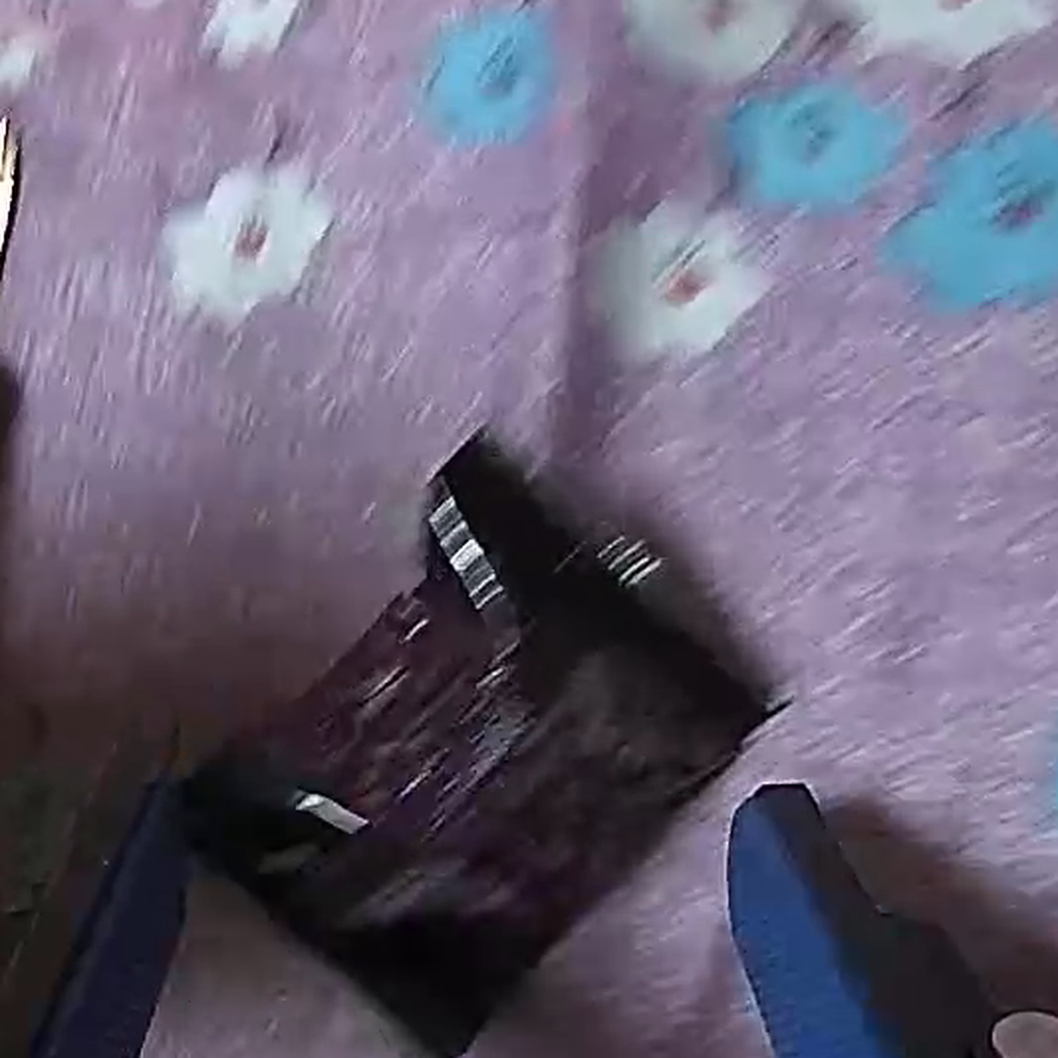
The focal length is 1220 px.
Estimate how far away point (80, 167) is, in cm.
18.2
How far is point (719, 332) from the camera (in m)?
0.14
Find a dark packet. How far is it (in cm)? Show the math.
Pixel: (529, 707)
Edges: (297, 935), (644, 551)
Size in the image = √((644 − 297)² + (935 − 551)²) = 518 px
Physical size ≈ 5.8 cm
Depth = focal length × physical size ÷ size in the image = 1220 × 5.8 ÷ 518 = 13.7 cm
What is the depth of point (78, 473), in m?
0.17
